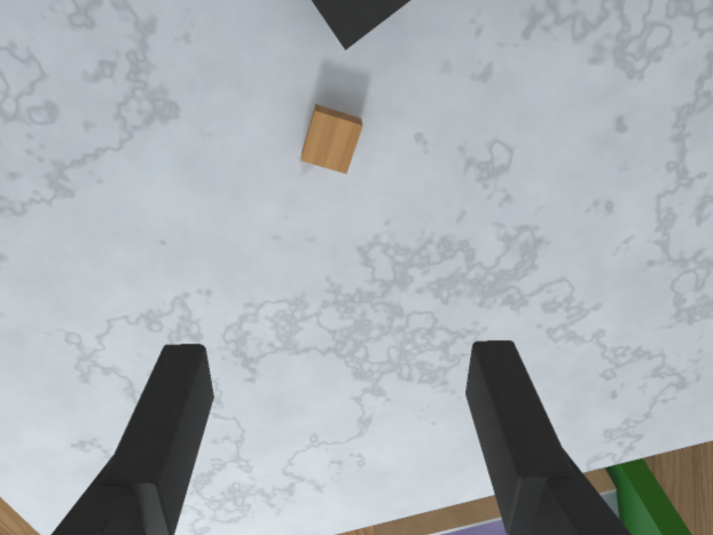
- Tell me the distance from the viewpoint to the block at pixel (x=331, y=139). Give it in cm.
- Roughly 30.2 cm.
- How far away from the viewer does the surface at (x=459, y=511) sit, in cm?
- Close to 132.2 cm.
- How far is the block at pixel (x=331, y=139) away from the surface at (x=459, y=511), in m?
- About 1.256 m apart.
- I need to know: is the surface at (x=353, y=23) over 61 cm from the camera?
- Nope
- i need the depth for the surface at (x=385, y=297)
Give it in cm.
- I'd say 38.2 cm.
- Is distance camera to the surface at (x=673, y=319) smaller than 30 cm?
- Nope
